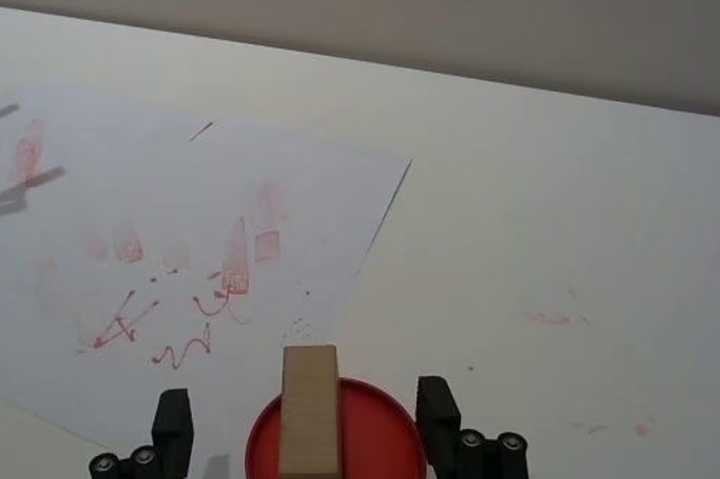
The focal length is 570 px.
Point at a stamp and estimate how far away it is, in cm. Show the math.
Position in the image: (308, 419)
Opposite edges: (281, 428), (339, 428)
Span in the image = 339 - 281 = 58 px
Real span ≈ 1.8 cm
Distance = focal length · real span / span in the image = 570 · 1.8 / 58 = 17.7 cm
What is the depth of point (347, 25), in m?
0.399
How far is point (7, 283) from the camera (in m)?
0.285
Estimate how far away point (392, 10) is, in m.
0.377
